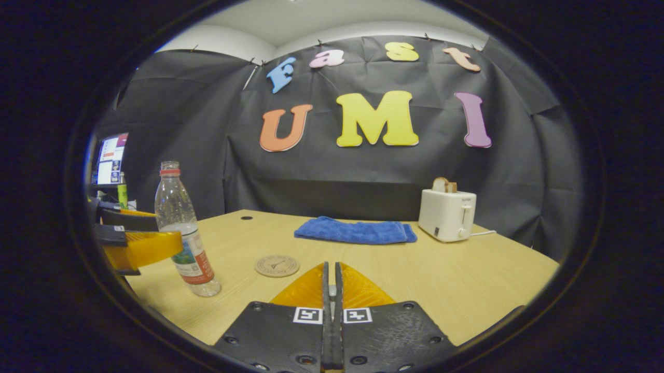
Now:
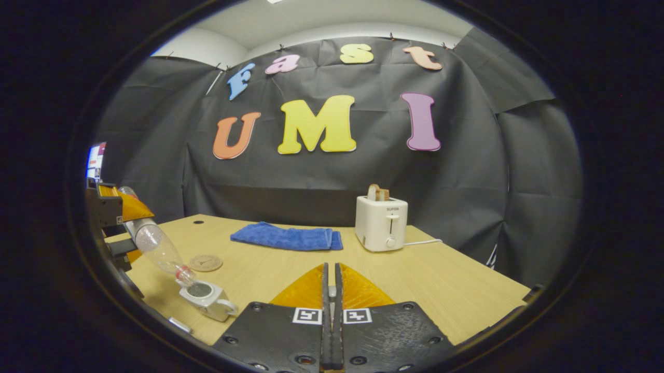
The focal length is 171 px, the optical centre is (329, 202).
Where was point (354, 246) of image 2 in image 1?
[424, 238]
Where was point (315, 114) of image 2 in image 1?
[374, 107]
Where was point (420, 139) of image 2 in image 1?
[475, 136]
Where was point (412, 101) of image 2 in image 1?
[464, 100]
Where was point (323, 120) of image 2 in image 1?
[383, 114]
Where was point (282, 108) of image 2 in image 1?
[337, 100]
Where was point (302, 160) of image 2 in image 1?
[363, 153]
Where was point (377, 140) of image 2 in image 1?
[438, 135]
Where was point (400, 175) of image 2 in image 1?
[457, 170]
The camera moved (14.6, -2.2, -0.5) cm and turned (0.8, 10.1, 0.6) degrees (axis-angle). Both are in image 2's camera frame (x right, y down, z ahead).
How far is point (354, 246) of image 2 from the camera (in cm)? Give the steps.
In image 1: (424, 238)
Lens distortion: too large to triangulate
Depth by eye ≈ 52.8 cm
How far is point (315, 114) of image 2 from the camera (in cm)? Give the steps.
In image 1: (374, 107)
Lens distortion: too large to triangulate
Depth by eye ≈ 70.2 cm
